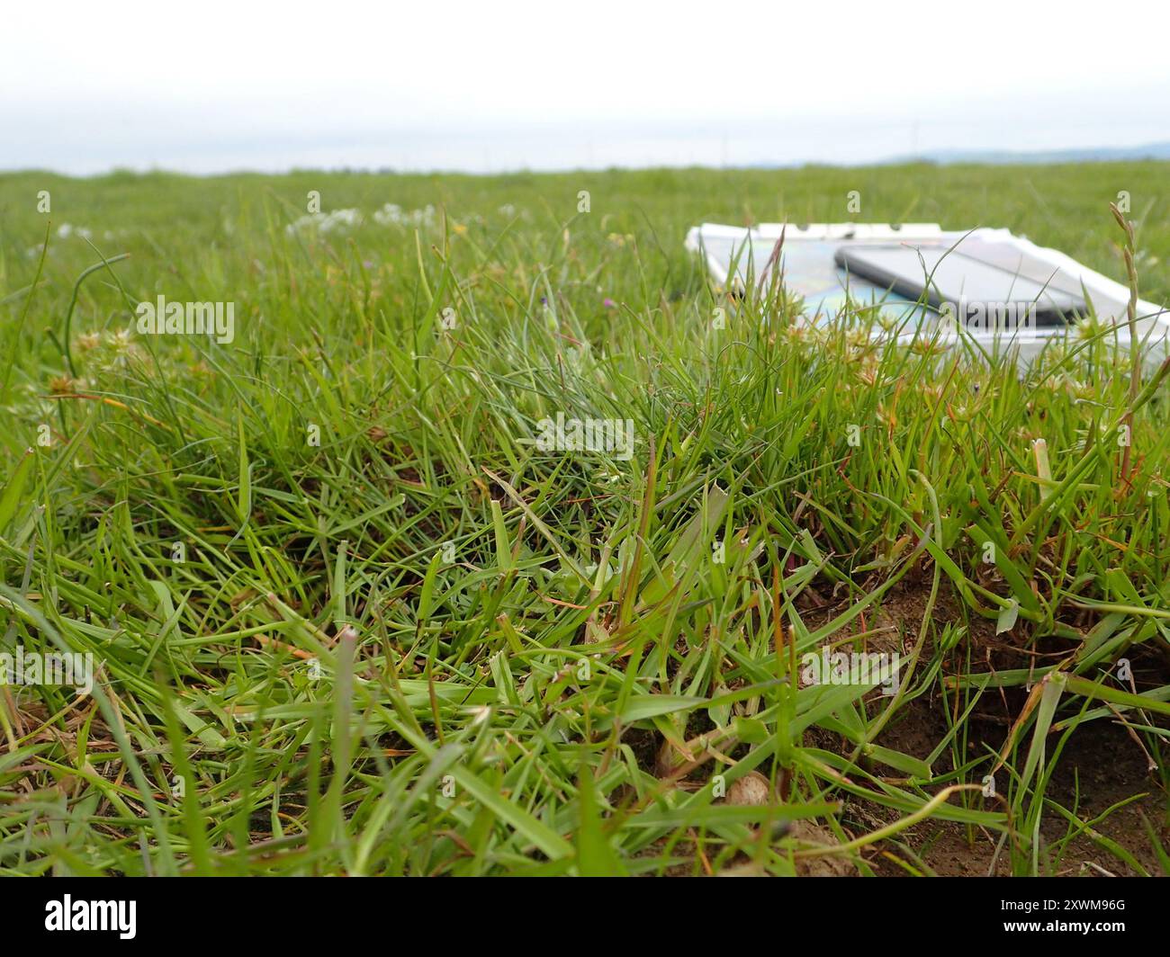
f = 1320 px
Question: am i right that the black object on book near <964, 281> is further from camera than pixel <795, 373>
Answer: Yes

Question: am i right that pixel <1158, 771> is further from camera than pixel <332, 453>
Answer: No

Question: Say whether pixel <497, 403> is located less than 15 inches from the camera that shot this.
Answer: No

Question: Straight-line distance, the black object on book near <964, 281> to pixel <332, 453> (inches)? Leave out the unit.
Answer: 13.3

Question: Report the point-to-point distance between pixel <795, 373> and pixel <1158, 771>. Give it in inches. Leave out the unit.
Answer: 7.4

